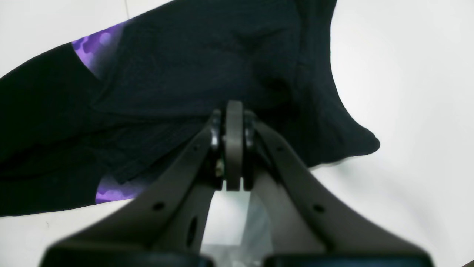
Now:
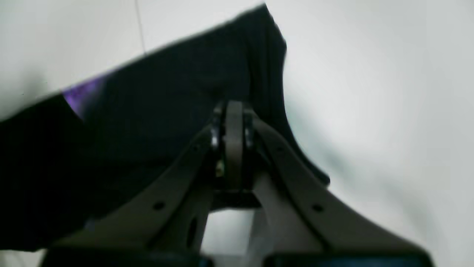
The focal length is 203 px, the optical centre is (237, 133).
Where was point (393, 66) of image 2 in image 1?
[401, 25]
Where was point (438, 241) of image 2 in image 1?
[443, 210]
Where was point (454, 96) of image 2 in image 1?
[466, 57]
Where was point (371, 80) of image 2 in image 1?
[377, 40]
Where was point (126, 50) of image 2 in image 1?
[109, 15]
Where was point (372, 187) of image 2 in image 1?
[375, 156]
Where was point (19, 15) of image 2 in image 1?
out of view
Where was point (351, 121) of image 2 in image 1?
[355, 86]
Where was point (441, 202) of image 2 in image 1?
[448, 169]
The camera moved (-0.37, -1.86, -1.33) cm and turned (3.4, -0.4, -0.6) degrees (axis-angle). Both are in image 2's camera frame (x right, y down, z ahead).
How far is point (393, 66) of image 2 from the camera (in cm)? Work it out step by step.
Match in image 1: (401, 25)
Lens distortion: small
Without the rotation = (401, 25) rotated by (-3.4, 0.4, 0.6) degrees = (400, 41)
Disparity in y = 41 - 66 = -25 px
Pixels from centre = 41 - 133 = -92 px
Depth = (focal length * move down - pixels from centre * move ahead) / disparity = (203 * (-1.86) - (-92) * (-1.33)) / (-25) = (-377.58 - 122.36) / (-25) = -499.94 / (-25) = 20.0 cm
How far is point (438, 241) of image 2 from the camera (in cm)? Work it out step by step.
Match in image 1: (443, 210)
Lens distortion: too large to triangulate
Estimated depth ~ 17.2 cm
